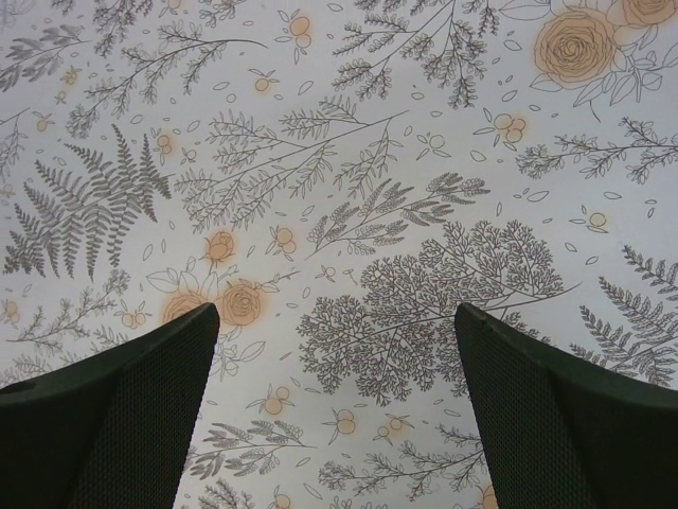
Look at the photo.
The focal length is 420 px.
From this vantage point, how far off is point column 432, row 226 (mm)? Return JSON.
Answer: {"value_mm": 236}
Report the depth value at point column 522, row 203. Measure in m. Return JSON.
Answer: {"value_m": 0.225}
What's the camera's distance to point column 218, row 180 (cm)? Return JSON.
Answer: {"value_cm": 26.9}
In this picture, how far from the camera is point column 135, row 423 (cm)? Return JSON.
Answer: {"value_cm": 8.9}
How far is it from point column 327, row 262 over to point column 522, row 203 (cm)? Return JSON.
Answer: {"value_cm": 11.4}
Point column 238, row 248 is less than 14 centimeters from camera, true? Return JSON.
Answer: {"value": false}
